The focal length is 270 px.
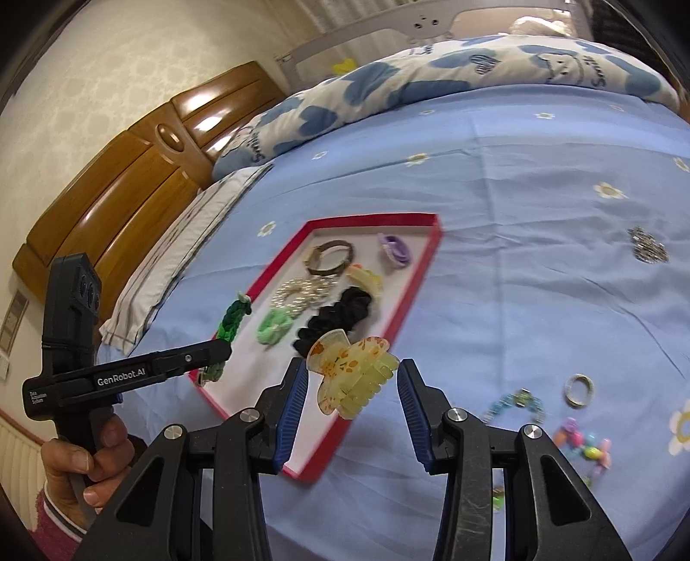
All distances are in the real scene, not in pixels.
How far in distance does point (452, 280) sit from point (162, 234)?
1088 mm

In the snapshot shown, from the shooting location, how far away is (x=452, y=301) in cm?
22.6

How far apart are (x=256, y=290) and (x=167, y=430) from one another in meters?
0.29

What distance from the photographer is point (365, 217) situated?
13.19 inches

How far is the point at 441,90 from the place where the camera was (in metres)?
0.58

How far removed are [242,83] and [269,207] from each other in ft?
4.16

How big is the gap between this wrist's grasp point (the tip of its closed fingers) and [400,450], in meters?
0.09

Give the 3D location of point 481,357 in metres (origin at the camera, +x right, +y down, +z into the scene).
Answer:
(0.099, 0.047, 0.181)

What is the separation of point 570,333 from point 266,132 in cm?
105.1

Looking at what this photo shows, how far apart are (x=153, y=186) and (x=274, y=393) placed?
1.18 metres

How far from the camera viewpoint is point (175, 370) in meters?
0.15

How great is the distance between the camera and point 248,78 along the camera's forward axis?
1124 mm

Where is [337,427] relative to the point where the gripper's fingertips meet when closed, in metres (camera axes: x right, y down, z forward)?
(-0.011, 0.056, 0.043)

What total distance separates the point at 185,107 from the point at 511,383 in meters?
1.53

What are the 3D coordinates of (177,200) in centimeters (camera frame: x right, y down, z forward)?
(-74.0, -41.1, 90.3)

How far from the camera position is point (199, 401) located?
0.27 metres

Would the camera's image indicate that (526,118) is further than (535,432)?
Yes

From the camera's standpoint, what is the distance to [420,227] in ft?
0.97

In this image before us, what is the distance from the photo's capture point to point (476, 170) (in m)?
0.33

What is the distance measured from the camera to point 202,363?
0.17m

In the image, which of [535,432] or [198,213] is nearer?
[535,432]

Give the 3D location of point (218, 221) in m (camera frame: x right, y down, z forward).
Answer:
(-0.387, -0.220, 0.687)

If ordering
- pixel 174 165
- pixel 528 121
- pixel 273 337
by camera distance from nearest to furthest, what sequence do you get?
pixel 273 337 < pixel 528 121 < pixel 174 165

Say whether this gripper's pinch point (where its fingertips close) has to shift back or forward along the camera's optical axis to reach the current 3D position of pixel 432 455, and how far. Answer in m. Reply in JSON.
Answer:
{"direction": "back", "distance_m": 0.064}

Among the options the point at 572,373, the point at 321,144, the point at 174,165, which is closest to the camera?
the point at 572,373

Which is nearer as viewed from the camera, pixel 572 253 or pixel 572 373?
pixel 572 373

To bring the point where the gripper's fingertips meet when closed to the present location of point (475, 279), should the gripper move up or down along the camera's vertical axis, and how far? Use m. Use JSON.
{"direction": "up", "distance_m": 0.052}
